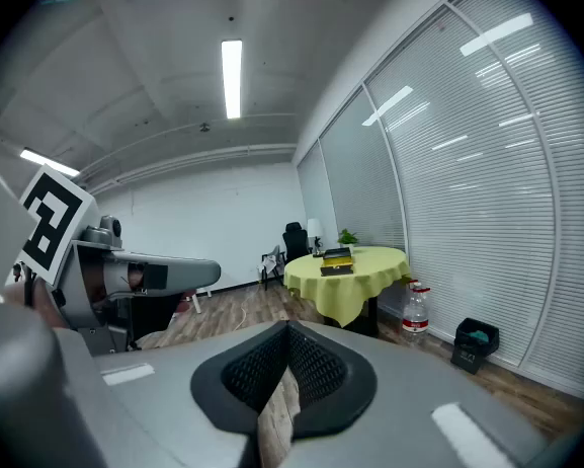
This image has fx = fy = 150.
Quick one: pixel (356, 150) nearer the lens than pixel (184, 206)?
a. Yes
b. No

a.

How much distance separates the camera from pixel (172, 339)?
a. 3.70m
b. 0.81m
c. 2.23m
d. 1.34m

d.

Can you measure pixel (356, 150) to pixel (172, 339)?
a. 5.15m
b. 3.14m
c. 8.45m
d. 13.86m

b.

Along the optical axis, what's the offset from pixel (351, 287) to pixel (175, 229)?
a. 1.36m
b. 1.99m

b.

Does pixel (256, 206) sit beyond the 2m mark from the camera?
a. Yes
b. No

a.

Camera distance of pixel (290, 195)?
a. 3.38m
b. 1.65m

a.

